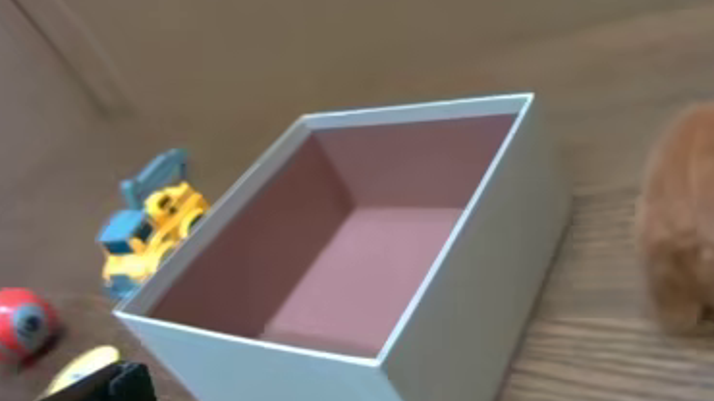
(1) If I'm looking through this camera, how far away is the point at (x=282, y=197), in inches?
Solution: 18.1 in
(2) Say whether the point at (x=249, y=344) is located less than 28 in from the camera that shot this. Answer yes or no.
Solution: yes
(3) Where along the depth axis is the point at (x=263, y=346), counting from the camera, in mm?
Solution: 279 mm
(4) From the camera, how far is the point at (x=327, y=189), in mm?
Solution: 490 mm
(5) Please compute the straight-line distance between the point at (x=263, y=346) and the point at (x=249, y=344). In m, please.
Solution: 0.009 m
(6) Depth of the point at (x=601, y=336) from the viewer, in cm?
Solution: 31.6 cm
